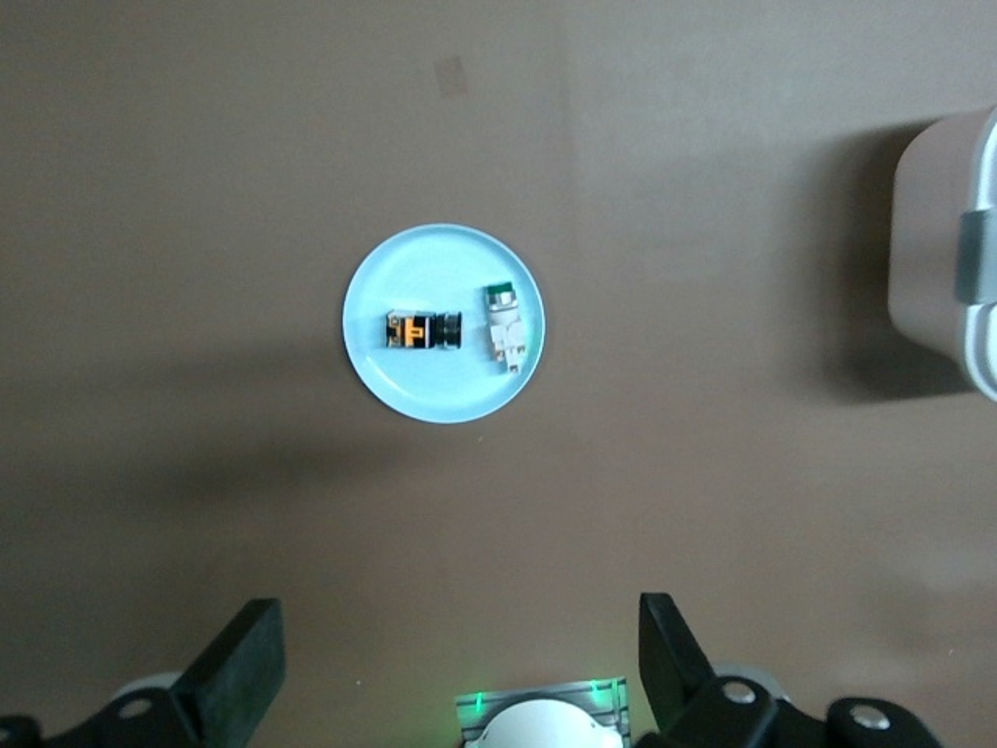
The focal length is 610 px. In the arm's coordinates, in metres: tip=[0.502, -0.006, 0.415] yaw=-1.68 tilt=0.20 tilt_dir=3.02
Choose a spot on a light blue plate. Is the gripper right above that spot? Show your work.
Light blue plate: pixel (438, 265)
Going straight down, the gripper lands at: (492, 327)
Gap right in the image ≈ -0.048 m
Gap up in the image ≈ 0.052 m
Image right, in the arm's axes = (cos(yaw), sin(yaw)) = (cos(-1.68), sin(-1.68)) = (-0.109, -0.994)
Image up, in the arm's axes = (-sin(yaw), cos(yaw)) = (0.994, -0.109)
Move = gap right × image right + gap up × image up = -0.048 × (-0.109, -0.994) + 0.052 × (0.994, -0.109) = (0.057, 0.042) m
Target = tip + move = (0.502, -0.006) + (0.057, 0.042) = (0.559, 0.036) m
Distance to move = √(0.057² + 0.042²) = 0.071 m
Lined up (within 0.02 m)? 0.071 ≥ 0.02, so no
